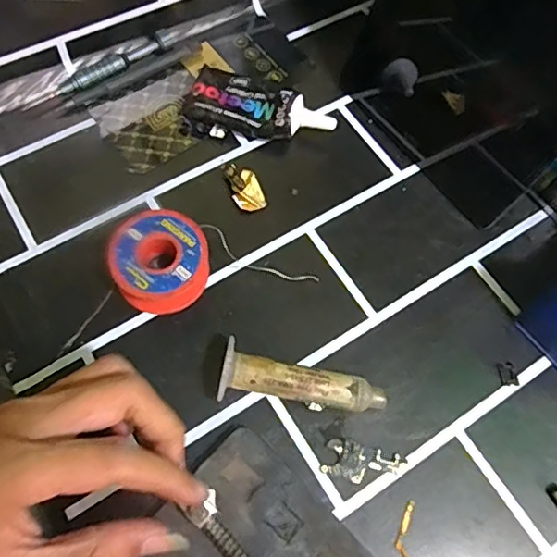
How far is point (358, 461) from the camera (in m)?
0.285
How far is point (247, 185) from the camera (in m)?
0.353
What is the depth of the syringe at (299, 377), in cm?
29.6
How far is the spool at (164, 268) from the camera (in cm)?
31.9
